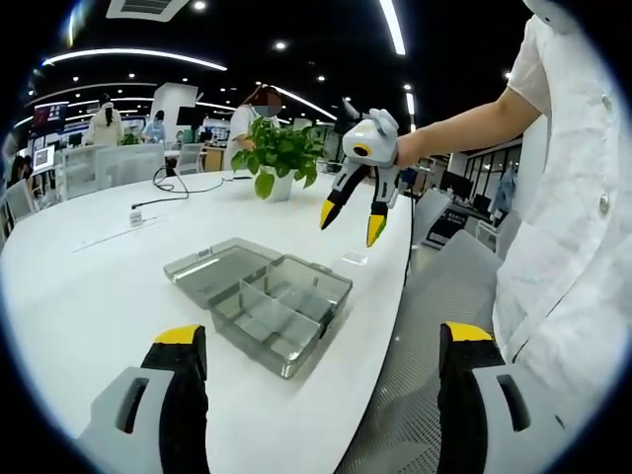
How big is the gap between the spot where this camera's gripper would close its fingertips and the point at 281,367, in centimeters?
9.1

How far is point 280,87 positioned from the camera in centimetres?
433.0

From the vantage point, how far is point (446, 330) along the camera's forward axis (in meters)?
0.088

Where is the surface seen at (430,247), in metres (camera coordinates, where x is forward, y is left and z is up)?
(2.753, -1.606, -0.163)

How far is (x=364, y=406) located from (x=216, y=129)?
5.960m

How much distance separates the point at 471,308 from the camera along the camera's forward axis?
187 mm

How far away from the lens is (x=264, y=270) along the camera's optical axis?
285 mm

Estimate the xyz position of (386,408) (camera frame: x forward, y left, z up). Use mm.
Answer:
(156, -70, -183)

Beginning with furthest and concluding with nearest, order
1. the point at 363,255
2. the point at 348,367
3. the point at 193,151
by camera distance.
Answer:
the point at 193,151
the point at 363,255
the point at 348,367

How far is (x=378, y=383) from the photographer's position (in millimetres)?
195

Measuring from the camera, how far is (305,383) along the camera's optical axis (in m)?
0.177

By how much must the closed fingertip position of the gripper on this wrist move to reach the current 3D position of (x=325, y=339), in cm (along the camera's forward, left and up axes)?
(12.5, -0.3, -7.2)

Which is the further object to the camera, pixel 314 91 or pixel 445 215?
pixel 314 91

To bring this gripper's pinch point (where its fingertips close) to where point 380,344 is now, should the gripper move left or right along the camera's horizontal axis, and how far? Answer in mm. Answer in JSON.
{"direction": "right", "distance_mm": 77}

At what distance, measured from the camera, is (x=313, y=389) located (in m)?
0.171

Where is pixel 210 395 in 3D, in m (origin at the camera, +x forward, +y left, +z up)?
(0.134, 0.105, -0.152)

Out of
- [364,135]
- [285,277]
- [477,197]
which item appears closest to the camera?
[364,135]

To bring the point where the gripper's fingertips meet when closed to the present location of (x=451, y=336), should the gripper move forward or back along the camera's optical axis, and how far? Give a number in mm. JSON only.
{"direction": "back", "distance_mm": 35}

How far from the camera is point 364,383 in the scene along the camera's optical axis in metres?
0.184

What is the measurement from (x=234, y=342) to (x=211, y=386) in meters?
0.061

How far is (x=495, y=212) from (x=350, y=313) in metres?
2.851

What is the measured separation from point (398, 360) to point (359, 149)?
0.294 m

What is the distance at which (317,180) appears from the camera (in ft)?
4.836

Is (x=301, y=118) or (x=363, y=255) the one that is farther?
(x=301, y=118)

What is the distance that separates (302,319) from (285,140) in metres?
0.627

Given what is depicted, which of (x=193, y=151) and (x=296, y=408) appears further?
(x=193, y=151)

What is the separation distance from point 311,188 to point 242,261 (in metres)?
0.892
